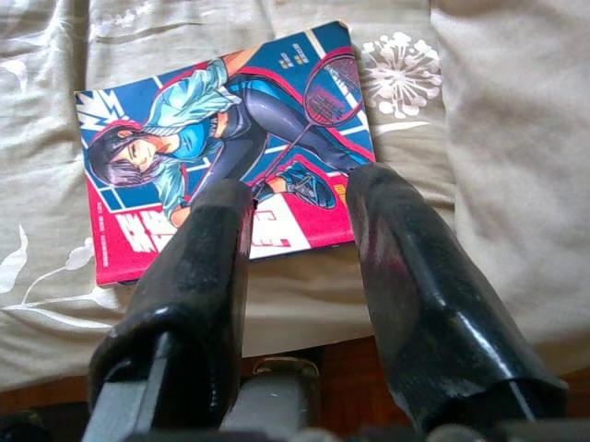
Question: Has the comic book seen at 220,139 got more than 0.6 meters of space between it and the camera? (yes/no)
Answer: No

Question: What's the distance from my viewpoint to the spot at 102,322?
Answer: Approx. 0.273 meters

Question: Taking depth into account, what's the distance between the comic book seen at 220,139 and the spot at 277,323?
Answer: Approx. 0.136 meters

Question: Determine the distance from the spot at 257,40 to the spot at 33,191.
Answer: Approx. 0.206 meters

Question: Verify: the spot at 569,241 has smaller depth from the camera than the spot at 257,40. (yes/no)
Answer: Yes

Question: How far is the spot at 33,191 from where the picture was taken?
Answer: Approx. 0.284 meters

